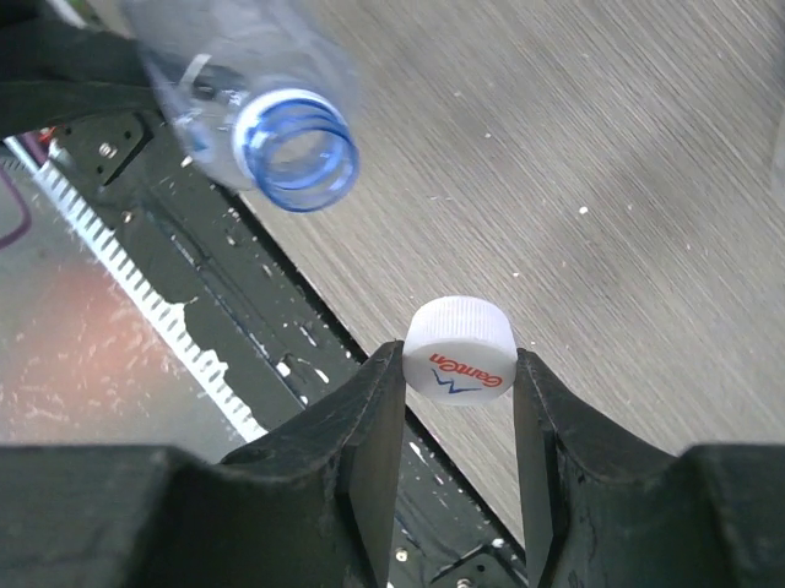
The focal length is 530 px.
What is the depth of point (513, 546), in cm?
40.5
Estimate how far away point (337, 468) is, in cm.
7.2
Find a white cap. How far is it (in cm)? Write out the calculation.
Pixel: (460, 350)
Endpoints: (402, 350), (516, 350)
Size in the image = 516 - 402 = 114 px
Actual size ≈ 2.8 cm
Depth = focal length · actual size / size in the image = 530 · 2.8 / 114 = 13.0 cm
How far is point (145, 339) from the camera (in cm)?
44.5
